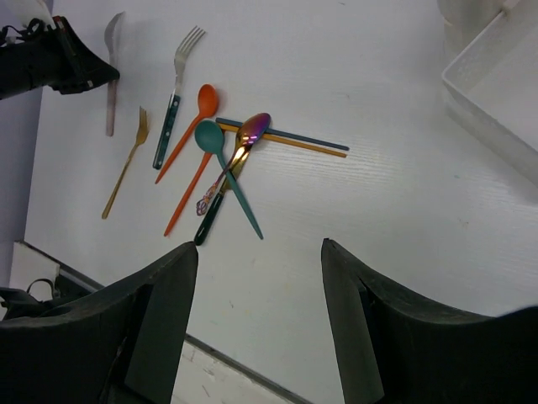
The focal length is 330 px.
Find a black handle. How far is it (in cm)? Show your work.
Location: (174, 101)
Edge pixels: (156, 169), (176, 95)
Size in the image = sqrt((176 - 156)^2 + (169 - 95)^2) = 77 px
Real size ≈ 11.4 cm
Depth = focal length * real size / size in the image = 330 * 11.4 / 77 = 48.9 cm
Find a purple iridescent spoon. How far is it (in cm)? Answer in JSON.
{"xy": [253, 130], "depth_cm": 40.8}
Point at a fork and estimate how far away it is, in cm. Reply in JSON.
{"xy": [197, 33], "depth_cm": 47.4}
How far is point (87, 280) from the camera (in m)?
0.60
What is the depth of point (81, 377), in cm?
6.2
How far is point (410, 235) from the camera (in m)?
0.33
